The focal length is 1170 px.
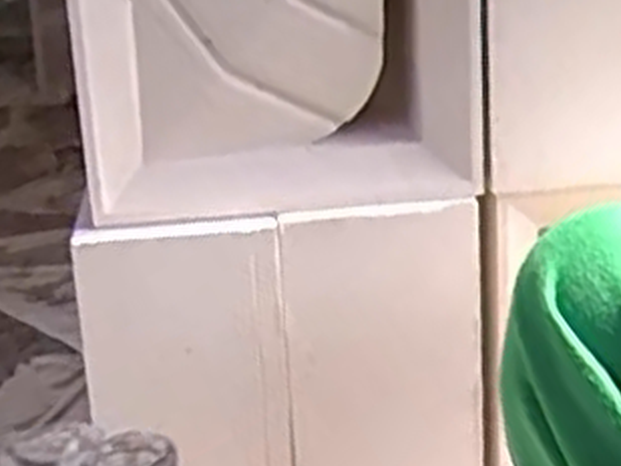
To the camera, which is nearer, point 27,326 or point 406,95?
point 406,95

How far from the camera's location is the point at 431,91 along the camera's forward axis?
0.602 m

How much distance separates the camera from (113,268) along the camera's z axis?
1.864 ft

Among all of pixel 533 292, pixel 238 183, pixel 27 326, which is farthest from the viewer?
pixel 27 326

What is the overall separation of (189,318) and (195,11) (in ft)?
0.505

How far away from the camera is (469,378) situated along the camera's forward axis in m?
0.632

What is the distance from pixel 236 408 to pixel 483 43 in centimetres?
22.8

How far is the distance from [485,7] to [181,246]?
7.48 inches

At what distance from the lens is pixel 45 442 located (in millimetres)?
216

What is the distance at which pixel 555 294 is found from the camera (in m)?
0.458

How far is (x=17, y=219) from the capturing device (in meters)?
1.901

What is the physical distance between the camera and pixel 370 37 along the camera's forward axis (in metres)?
0.594

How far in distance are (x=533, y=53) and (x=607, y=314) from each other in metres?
0.176

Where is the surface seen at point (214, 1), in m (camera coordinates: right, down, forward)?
(-0.049, -0.117, 0.583)

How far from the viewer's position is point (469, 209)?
595mm

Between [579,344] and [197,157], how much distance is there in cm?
23.1

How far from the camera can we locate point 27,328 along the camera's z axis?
4.872 ft

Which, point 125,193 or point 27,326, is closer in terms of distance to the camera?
point 125,193

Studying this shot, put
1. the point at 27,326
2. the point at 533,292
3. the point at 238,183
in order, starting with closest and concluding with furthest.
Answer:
1. the point at 533,292
2. the point at 238,183
3. the point at 27,326

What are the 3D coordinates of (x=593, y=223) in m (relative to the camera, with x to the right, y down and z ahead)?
(0.116, -0.004, 0.475)

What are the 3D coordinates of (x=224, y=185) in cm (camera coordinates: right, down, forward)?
(-4.3, -2.4, 58.7)

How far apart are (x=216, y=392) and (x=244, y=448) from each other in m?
0.037

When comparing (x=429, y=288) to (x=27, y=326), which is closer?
(x=429, y=288)
